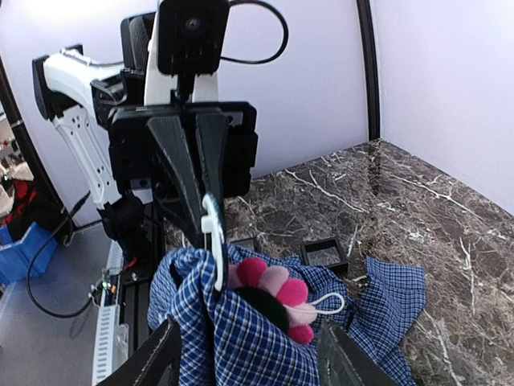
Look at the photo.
- jaws-to-garment located at (233, 346) translation (centimeters; use signs: + is right and down and forward): [-0.8, +1.7, +0.5]
